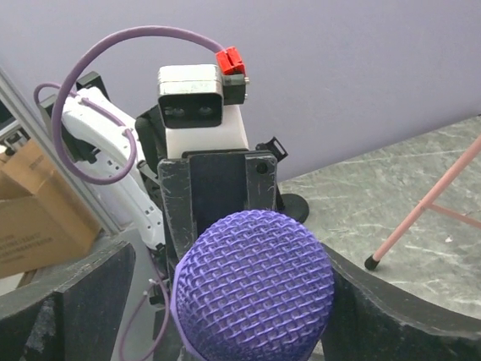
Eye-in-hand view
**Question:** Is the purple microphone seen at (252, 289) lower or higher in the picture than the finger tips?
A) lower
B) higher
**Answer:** A

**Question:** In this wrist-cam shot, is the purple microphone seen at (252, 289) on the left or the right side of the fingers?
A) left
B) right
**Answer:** B

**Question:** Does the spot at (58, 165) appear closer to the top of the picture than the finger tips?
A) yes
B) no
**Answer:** A

